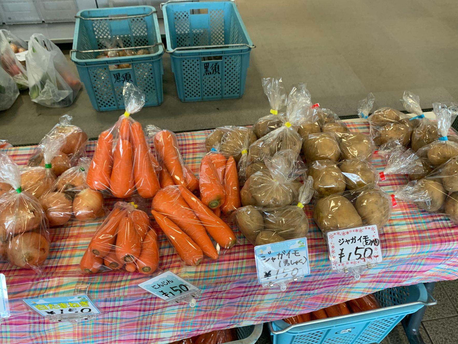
Operator: Farther one, the blue plastic crate at (347, 325) or the bag of onions at (72, 197)?
Robot: the blue plastic crate
Operator: Longest side of the plastic sign holder at (66, 306) — how long? Report lengths in inches.
Robot: 5.2 inches
Operator: teleop here, will the orange carrot at (143, 164) fit between the pads at 0.8 inches open?
Robot: no
Operator: Measure the width of the bag of onions at (72, 197) from the image. Report lengths in inches.
Robot: 5.6 inches
